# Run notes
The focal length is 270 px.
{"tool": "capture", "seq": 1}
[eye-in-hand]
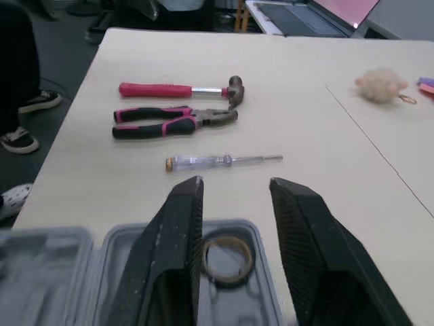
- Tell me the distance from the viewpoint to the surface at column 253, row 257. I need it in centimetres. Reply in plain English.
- The surface at column 253, row 257 sits about 19.9 cm away.
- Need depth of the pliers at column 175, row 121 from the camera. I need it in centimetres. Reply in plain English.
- It's 31.2 cm away.
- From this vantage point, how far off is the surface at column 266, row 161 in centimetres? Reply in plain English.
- About 29.6 cm from the camera.
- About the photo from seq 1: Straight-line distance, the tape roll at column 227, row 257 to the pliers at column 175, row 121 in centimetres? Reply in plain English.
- The distance is about 17.3 cm.
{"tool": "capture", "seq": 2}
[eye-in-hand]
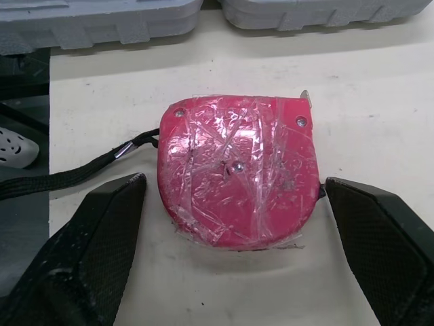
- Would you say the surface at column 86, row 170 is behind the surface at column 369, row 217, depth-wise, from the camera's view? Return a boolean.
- true
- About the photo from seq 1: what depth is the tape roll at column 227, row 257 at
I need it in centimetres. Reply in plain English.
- Somewhere near 20.2 cm.
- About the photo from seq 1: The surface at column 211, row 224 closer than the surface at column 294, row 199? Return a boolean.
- false
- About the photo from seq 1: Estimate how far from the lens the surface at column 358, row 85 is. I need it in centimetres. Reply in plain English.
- Roughly 41.2 cm from the viewpoint.
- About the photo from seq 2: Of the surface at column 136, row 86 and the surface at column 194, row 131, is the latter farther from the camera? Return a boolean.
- false
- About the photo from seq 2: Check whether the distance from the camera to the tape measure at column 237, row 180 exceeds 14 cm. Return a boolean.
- false
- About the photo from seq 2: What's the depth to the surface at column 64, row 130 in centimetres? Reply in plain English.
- That's 10.6 cm.
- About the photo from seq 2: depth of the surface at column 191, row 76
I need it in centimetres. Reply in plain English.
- The surface at column 191, row 76 sits about 12.1 cm away.
